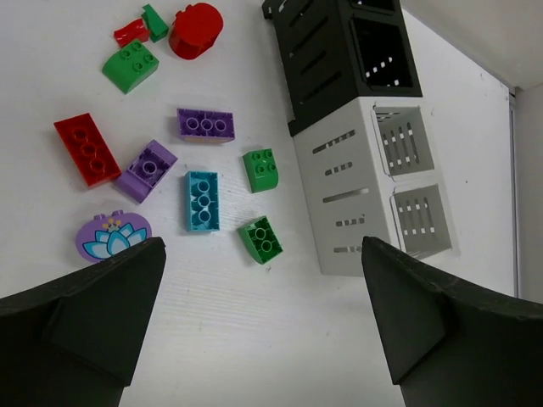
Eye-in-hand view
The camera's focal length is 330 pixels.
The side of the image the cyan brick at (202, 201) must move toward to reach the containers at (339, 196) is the right.
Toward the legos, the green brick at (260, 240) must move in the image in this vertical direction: up.
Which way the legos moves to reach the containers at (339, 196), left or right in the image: right.
